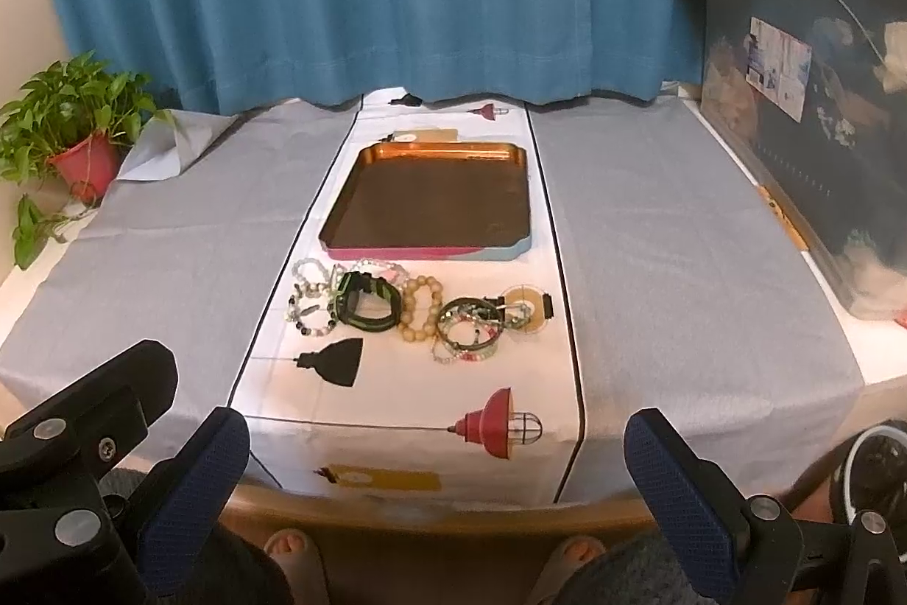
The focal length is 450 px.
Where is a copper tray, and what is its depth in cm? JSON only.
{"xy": [410, 200], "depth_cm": 61.0}
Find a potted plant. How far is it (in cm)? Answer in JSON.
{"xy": [74, 113], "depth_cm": 60.4}
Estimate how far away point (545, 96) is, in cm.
73.6
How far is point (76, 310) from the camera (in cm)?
51.6
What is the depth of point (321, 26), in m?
0.721
